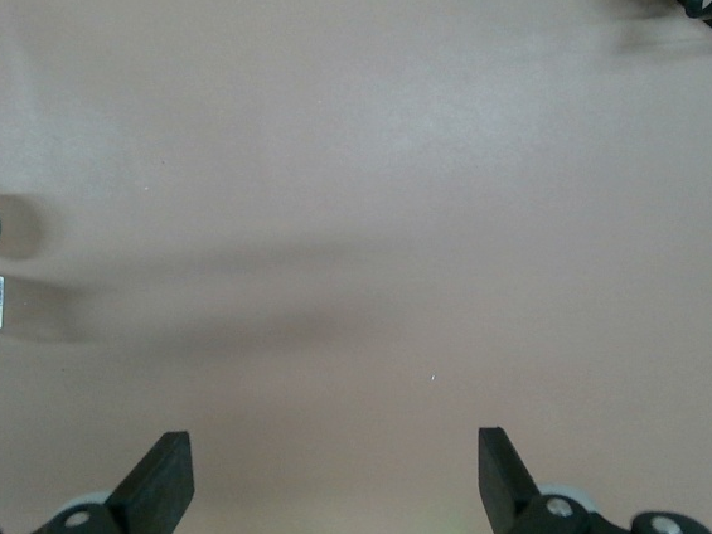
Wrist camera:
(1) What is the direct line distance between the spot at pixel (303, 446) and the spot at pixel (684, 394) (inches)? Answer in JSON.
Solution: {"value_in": 20.5}
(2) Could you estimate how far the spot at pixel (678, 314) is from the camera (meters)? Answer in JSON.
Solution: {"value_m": 0.616}
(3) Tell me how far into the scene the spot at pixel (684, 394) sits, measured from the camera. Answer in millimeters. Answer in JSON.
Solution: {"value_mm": 637}
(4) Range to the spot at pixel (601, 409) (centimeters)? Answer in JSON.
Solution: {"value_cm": 64.7}
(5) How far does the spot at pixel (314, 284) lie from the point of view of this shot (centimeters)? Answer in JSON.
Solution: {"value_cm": 62.9}
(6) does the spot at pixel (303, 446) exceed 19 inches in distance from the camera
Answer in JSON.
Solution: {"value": true}
